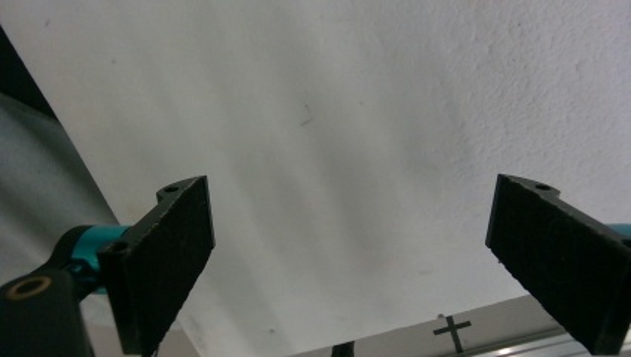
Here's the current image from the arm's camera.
### If I drew a straight line from pixel (448, 146) to pixel (357, 195), how long would it be in millimeters? Number only.
40

### If I drew a straight line from pixel (100, 109) to pixel (192, 323), how long would it be in millimeters? Number only.
107

### If I drew a straight line from pixel (424, 198) to pixel (82, 84), how long would it be in millimeters? Number only.
146

